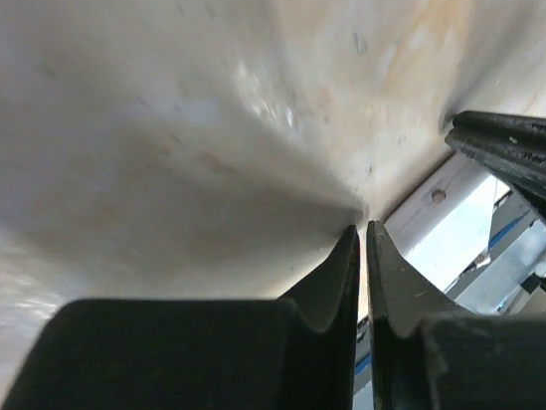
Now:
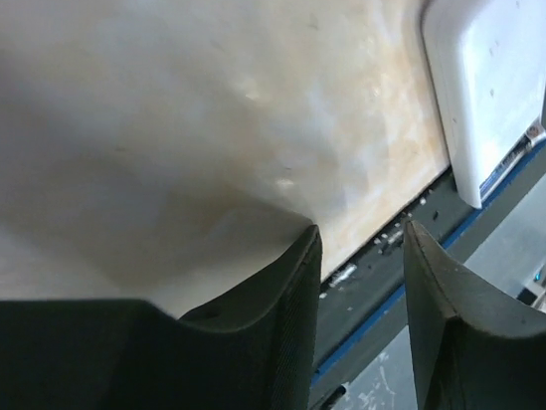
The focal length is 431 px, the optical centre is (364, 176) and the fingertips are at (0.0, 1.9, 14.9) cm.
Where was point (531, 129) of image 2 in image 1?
[477, 258]
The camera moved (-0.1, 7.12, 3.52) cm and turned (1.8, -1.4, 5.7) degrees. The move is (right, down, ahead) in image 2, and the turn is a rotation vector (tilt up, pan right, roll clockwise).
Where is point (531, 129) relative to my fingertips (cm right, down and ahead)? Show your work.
Match in image 1: (477, 258)
Lens distortion: small
With the camera's turn undone = (477, 258) rotated by (-1.8, 1.4, -5.7) degrees = (497, 260)
Disparity in y = 260 - 129 = 131 px
Pixels from centre = 260 - 176 = 84 px
Depth = (focal length * move down - pixels from centre * move ahead) / disparity = (431 * 7.12 - 84 * 3.52) / 131 = (3068.72 - 295.68) / 131 = 2773.04 / 131 = 21.2 cm
Right of the camera = (x - centre x) * depth / focal length = (531 - 364) * 21.2 / 431 = 8.2 cm
Down from the camera = (y - centre y) * depth / focal length = (129 - 176) * 21.2 / 431 = -2.3 cm
Offset = (right, down, depth) - fingertips = (8.2, -2.3, 21.2) - (0.0, 1.9, 14.9) = (8.2, -4.2, 6.3) cm
Would the fingertips close on that exact spot? no
